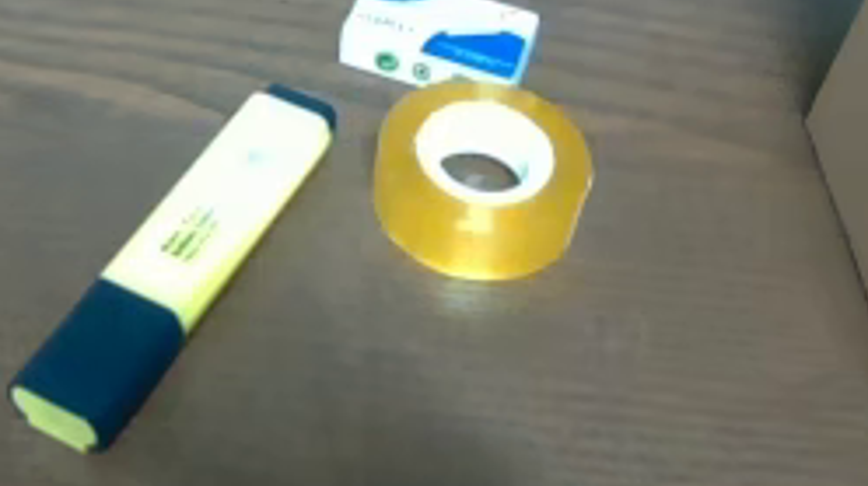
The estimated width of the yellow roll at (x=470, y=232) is 54 millimeters.
